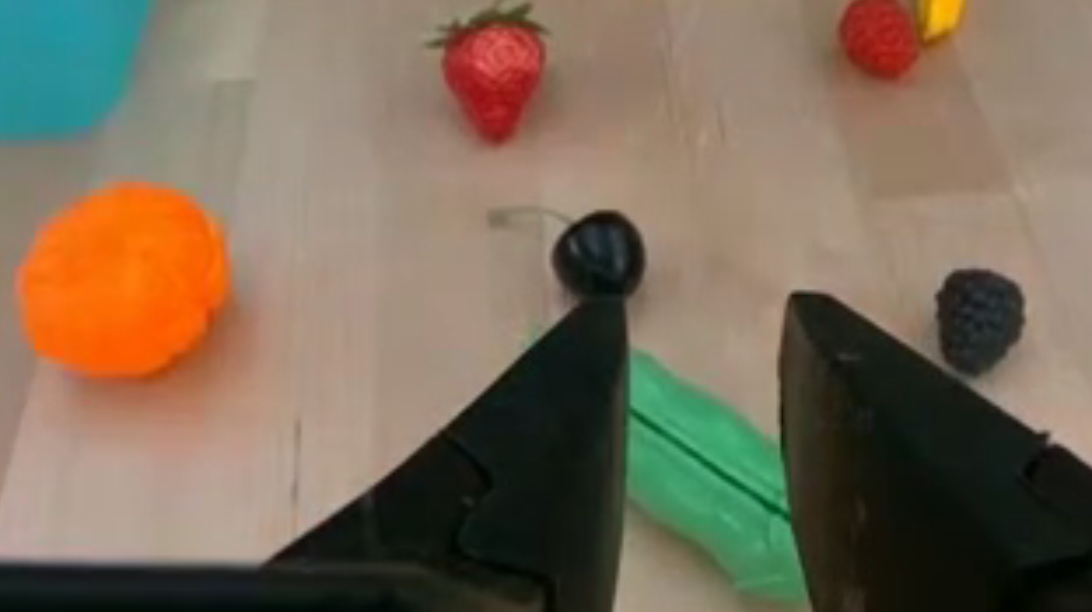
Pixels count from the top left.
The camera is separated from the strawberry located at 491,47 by 34 centimetres.
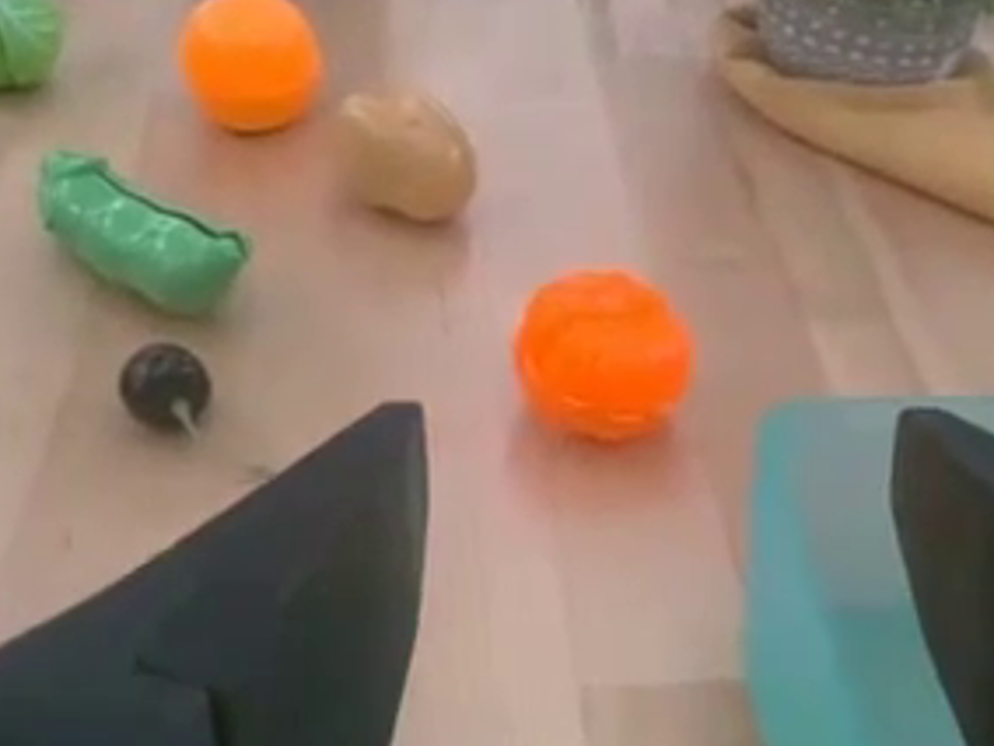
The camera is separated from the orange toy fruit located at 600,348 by 32 centimetres.
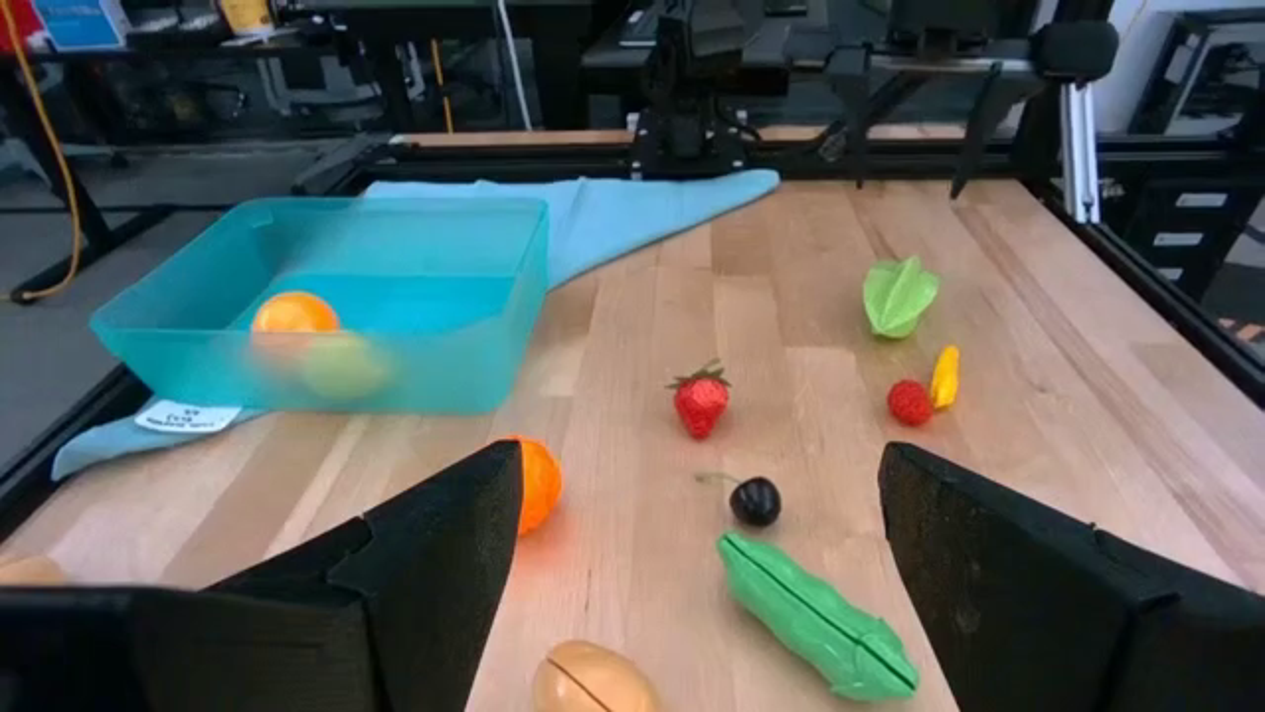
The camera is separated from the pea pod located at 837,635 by 25 centimetres.
